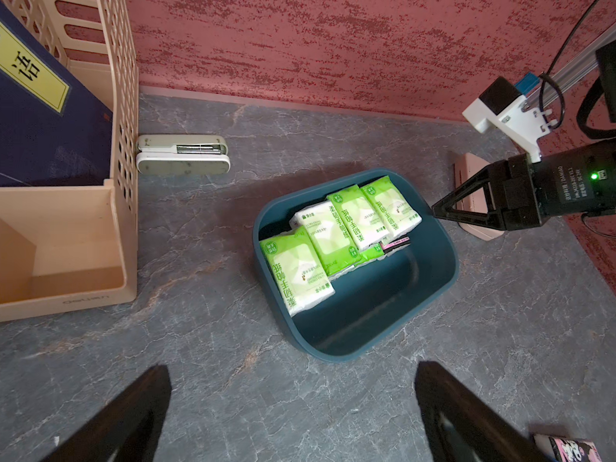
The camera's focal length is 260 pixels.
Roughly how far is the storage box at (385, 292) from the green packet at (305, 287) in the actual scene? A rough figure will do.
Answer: ~148 mm
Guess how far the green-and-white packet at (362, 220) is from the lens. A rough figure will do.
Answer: ~309 mm
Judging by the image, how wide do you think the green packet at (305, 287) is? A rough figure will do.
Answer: ~48 mm
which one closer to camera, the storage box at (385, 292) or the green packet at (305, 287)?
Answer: The green packet
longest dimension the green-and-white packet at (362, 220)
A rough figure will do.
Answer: ~73 mm
